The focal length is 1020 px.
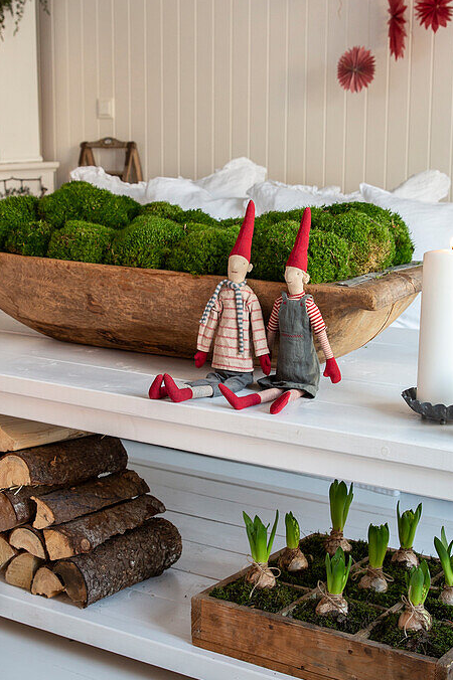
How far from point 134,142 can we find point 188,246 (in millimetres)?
2627

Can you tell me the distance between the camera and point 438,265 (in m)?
1.57

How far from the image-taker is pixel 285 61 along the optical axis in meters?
3.98

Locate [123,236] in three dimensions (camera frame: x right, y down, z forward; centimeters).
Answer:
(-21, -21, 202)

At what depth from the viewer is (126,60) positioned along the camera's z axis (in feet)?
14.5

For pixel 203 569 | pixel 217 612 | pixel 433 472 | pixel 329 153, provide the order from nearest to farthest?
pixel 433 472 < pixel 217 612 < pixel 203 569 < pixel 329 153

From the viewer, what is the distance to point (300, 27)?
3.91 meters

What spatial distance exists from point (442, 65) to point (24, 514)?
2328 mm

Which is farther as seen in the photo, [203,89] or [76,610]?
[203,89]

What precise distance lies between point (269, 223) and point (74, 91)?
286cm

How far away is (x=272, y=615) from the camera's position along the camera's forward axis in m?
1.77

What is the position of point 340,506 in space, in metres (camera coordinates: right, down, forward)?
(0.23, 0.33, 2.03)

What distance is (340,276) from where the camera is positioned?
1863 mm

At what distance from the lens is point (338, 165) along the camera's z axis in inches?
154

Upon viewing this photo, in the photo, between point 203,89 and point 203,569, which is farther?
point 203,89

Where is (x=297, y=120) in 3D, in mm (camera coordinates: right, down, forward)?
(277, -859, 3978)

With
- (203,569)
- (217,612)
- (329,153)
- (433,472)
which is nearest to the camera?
(433,472)

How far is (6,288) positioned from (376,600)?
0.97 metres

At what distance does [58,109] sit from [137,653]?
129 inches

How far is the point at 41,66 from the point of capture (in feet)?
15.4

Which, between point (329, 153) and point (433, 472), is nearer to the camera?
point (433, 472)

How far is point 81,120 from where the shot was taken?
461 centimetres

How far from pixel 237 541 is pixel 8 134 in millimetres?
2718
